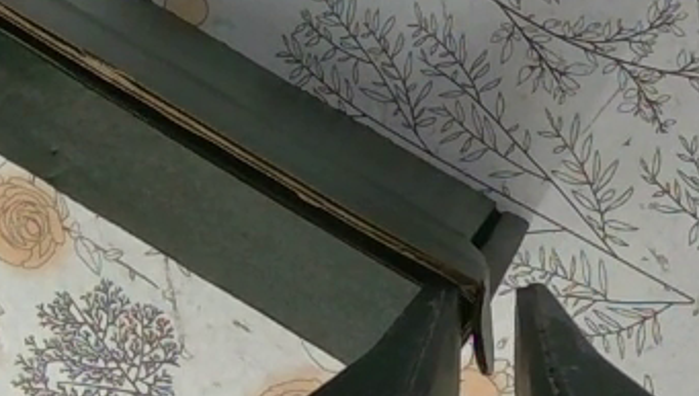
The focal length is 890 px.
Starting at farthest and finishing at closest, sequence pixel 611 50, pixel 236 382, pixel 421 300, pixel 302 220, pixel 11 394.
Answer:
pixel 11 394, pixel 236 382, pixel 611 50, pixel 302 220, pixel 421 300

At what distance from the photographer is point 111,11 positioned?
7.89 inches

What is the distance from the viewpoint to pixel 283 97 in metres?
0.220

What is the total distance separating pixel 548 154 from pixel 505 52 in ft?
0.097

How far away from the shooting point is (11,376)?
0.942 feet

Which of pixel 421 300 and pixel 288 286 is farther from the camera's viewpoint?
pixel 288 286

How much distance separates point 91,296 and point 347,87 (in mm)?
100

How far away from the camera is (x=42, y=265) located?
27.9cm

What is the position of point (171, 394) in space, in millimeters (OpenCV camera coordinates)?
(-51, 58, 273)

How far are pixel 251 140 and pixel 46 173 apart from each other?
1.95 inches

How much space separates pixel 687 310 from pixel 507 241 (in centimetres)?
5.4

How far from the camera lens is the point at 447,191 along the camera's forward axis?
218 millimetres

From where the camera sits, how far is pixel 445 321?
0.125m

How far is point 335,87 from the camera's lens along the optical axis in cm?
24.6

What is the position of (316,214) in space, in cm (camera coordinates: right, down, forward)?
(-0.5, 0.3, 16.3)

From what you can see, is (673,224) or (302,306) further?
(673,224)

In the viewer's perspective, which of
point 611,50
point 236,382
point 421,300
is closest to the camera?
point 421,300

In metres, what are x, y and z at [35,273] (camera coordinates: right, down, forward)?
(-0.091, 0.022, 0.279)

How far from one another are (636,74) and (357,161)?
8.2 centimetres

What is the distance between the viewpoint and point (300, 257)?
0.167 meters

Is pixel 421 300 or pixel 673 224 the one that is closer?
pixel 421 300

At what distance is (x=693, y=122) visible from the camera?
22.0cm

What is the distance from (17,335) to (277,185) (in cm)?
15.3
